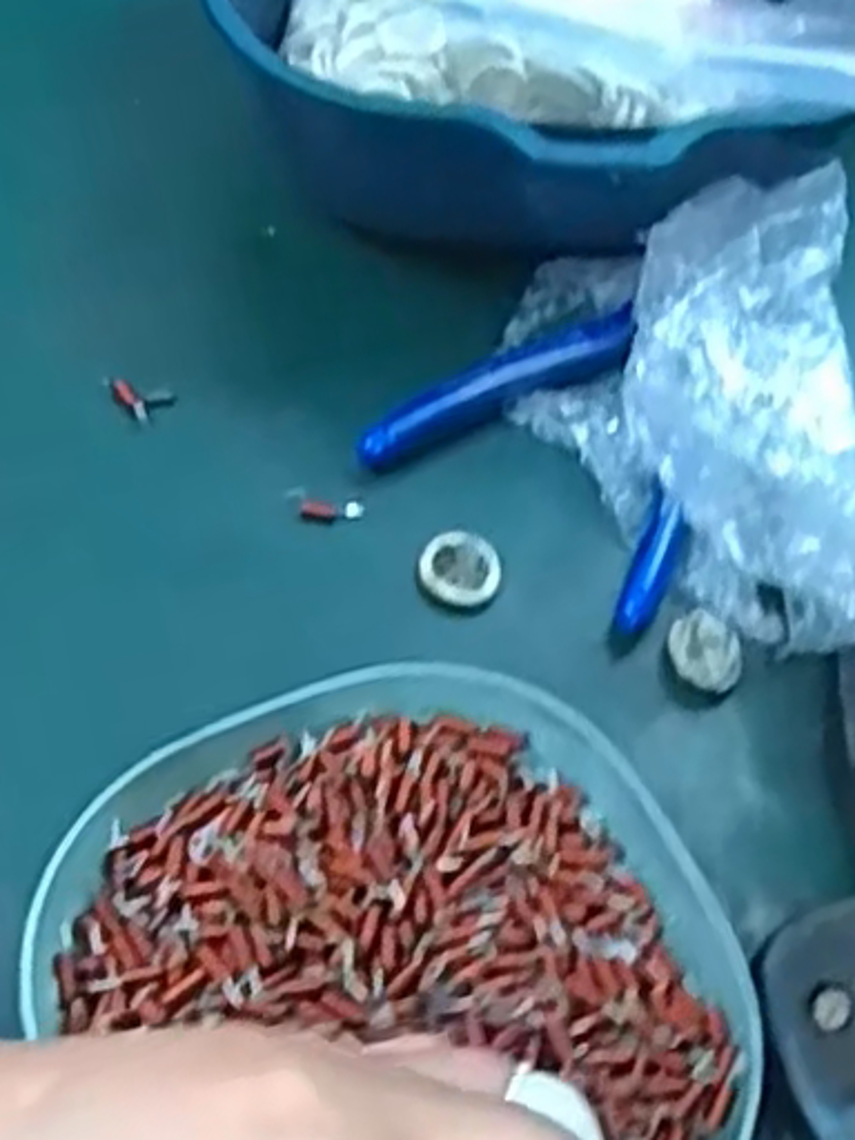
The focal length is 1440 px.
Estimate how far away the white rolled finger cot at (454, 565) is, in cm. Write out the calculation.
Edges: (416, 570), (502, 570)
Physical size ≈ 2.2 cm
Apparent size = 502 − 416 = 86 px
Distance = focal length × physical size / apparent size = 1440 × 2.2 / 86 = 36.8 cm
